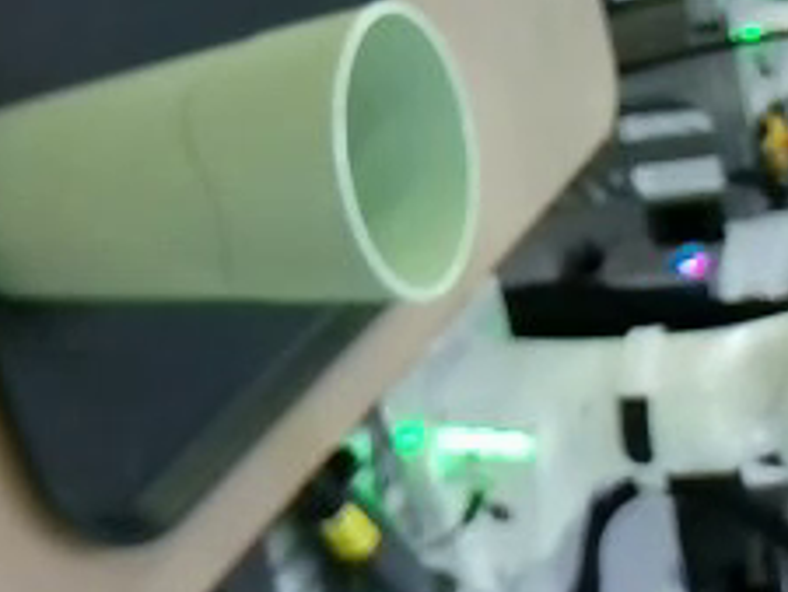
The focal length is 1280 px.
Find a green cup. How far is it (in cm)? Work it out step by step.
Position in the image: (215, 159)
Endpoints: (203, 46), (213, 302)
Size in the image = sqrt((213 - 203)**2 + (302 - 46)**2) = 256 px
True size ~ 7.5 cm
Distance from the camera = focal length * true size / size in the image = 1280 * 7.5 / 256 = 37.5 cm
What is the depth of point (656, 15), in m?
2.39
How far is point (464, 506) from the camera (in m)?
0.99
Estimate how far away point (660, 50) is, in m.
2.24
